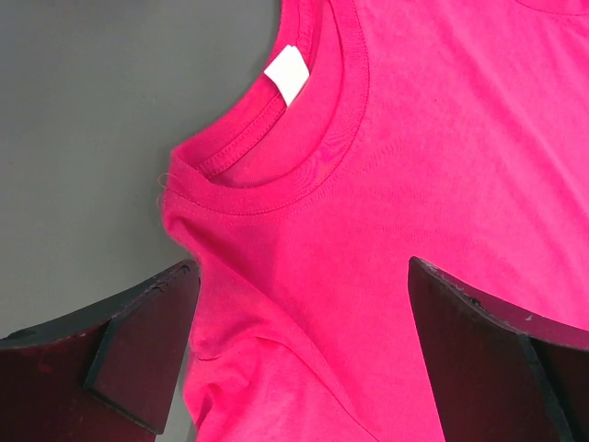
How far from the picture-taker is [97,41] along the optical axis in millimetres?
210

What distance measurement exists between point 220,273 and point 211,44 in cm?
14.4

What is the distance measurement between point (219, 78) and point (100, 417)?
0.200 metres

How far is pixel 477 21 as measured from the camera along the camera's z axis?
0.919 feet

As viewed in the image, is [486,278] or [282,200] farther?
[486,278]

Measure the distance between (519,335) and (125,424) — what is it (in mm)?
94

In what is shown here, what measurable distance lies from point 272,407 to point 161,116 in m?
0.191

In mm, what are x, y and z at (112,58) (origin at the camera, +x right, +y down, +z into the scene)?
(-111, -97, 211)

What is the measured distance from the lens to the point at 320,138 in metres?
0.241

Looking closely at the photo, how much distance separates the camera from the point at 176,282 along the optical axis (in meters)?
0.123

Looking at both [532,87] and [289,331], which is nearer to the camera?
[289,331]

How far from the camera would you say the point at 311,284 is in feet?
0.773

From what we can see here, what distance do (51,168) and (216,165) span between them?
91 millimetres

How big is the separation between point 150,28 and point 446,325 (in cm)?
23.0

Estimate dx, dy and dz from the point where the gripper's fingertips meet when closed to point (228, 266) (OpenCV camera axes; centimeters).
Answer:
(-4.3, 0.8, 6.8)

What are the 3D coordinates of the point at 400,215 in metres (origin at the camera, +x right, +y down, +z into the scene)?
(0.072, -0.004, 0.256)

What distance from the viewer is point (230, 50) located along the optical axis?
230 millimetres

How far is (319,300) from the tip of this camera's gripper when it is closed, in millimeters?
94

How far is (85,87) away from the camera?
0.678ft

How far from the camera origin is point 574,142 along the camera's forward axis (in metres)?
0.303

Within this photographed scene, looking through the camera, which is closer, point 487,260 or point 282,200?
point 282,200

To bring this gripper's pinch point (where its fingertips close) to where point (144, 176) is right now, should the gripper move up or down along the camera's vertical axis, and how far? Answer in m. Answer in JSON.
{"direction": "up", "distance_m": 0.046}

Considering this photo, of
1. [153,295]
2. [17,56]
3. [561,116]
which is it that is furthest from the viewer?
[561,116]

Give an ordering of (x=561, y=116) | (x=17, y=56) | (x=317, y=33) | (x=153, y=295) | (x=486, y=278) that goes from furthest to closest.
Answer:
(x=561, y=116) > (x=486, y=278) > (x=317, y=33) > (x=17, y=56) > (x=153, y=295)

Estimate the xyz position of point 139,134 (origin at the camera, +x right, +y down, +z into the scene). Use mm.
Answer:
(-95, -52, 213)

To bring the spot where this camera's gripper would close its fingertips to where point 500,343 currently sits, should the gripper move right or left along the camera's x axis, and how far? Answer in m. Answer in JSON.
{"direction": "right", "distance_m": 0.043}

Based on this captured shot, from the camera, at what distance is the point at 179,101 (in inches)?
8.66
